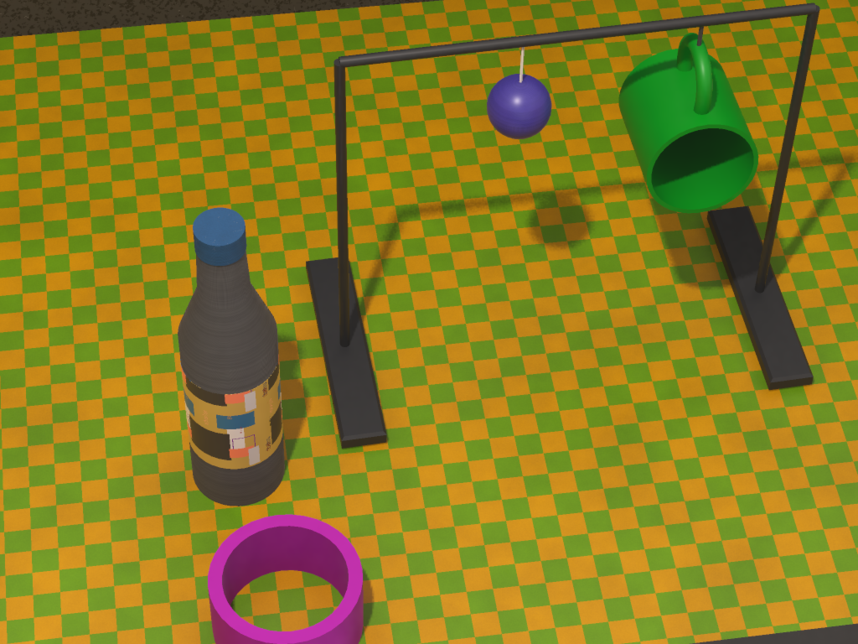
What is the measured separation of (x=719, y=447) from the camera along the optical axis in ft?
4.810

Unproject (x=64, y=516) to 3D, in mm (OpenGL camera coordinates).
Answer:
(-233, -124, -1422)

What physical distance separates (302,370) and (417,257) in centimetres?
13.0

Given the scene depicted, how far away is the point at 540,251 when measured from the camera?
1577 millimetres

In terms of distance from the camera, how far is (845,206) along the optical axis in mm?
1610

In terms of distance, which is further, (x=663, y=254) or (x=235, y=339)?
(x=663, y=254)

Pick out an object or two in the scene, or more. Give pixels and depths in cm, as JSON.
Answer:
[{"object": "bottle", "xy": [230, 370], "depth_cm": 132.4}, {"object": "mug", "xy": [679, 109], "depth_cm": 136.7}]

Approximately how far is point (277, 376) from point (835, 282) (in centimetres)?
43.1

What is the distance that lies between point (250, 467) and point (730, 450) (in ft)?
1.039

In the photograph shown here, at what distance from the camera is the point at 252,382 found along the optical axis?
1.340m

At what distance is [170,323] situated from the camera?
1.528 m

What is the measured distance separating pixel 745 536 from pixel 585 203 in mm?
304

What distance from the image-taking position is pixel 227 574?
1354mm

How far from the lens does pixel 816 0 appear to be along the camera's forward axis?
1.755 metres

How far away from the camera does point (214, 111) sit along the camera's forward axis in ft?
5.455

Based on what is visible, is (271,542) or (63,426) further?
(63,426)

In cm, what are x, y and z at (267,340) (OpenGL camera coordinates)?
(-9.6, -1.1, -133.1)

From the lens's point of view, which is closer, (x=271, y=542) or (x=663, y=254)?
(x=271, y=542)
